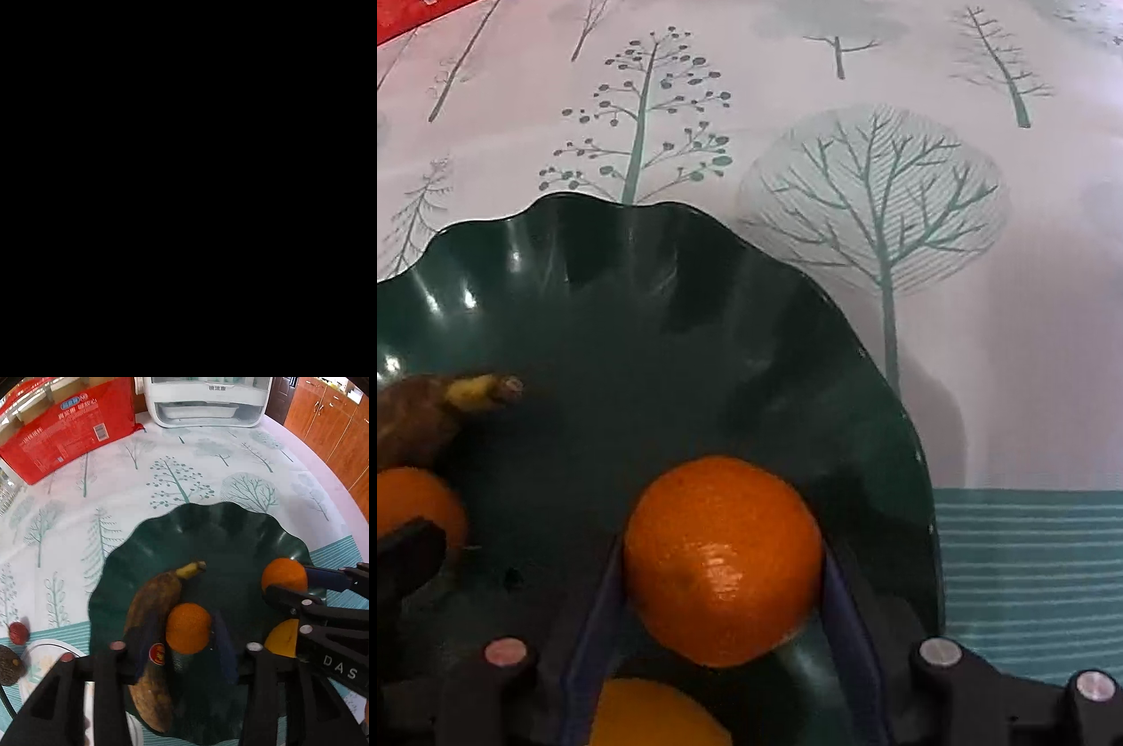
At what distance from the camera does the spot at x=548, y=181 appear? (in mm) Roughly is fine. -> 210mm
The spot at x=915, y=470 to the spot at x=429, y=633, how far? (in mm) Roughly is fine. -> 158mm
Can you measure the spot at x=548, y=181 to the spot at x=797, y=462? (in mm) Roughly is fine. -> 160mm
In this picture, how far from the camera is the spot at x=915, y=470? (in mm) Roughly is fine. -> 122mm
